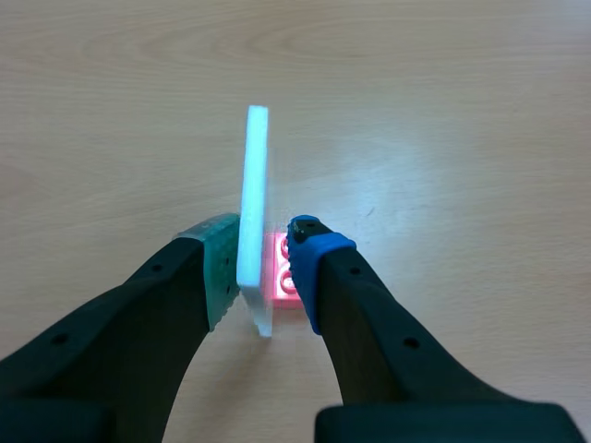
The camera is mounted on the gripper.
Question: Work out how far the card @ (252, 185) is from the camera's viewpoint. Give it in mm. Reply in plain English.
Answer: Relative to the camera, the card @ (252, 185) sits at a depth of 88 mm.

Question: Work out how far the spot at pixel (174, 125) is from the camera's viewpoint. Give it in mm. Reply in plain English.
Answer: Relative to the camera, the spot at pixel (174, 125) sits at a depth of 225 mm.

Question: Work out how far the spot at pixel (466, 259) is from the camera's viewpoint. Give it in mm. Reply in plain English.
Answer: Relative to the camera, the spot at pixel (466, 259) sits at a depth of 191 mm.

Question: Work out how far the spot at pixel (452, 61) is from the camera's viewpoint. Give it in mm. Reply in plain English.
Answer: Relative to the camera, the spot at pixel (452, 61) sits at a depth of 252 mm.

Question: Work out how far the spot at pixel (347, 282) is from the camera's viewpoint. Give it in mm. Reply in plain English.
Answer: Relative to the camera, the spot at pixel (347, 282) sits at a depth of 82 mm.

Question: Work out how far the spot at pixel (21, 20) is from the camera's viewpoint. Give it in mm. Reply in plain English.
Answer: Relative to the camera, the spot at pixel (21, 20) sits at a depth of 263 mm.

